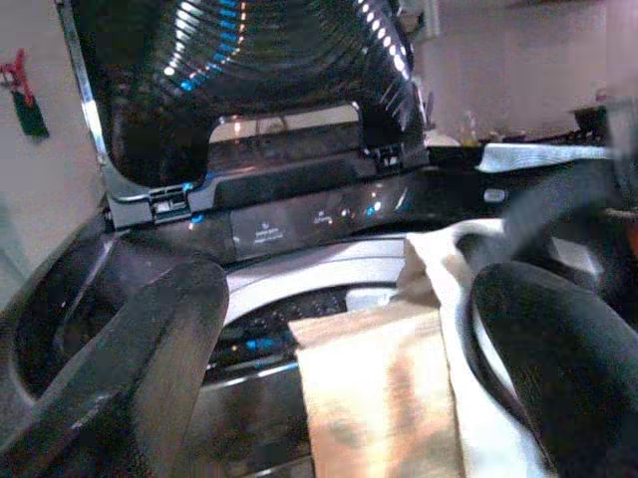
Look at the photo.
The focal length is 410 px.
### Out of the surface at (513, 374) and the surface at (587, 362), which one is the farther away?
The surface at (513, 374).

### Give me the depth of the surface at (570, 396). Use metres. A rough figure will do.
0.07 m.

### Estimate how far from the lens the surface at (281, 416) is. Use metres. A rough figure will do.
0.19 m.

